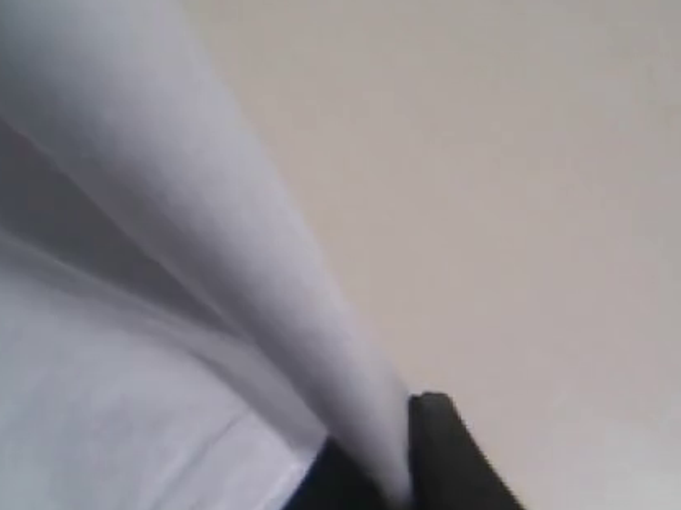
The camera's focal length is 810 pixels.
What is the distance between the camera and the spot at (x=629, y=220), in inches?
9.6in.

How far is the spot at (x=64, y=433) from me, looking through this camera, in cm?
19.9cm.

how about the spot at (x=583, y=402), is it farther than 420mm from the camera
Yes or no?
No.

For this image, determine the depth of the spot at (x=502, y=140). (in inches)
9.0in.

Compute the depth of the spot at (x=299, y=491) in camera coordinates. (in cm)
9.0cm.

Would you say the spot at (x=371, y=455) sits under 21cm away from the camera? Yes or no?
Yes.

